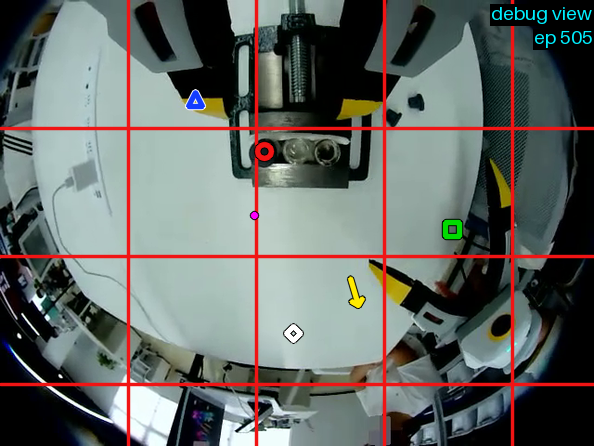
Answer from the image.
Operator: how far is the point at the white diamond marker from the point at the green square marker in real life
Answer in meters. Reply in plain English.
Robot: I get 0.320 metres.
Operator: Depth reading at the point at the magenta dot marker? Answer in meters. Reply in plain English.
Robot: I'd estimate 0.219 metres.
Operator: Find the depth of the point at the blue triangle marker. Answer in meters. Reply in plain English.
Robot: Somewhere near 0.070 metres.
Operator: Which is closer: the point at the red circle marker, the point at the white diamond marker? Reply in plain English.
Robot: The point at the red circle marker is closest.
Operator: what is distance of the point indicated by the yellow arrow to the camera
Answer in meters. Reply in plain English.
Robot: It's about 0.273 metres away.
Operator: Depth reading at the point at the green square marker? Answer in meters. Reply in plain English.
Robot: About 0.208 metres.
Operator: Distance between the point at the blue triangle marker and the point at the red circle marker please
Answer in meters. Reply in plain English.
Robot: About 0.062 metres.
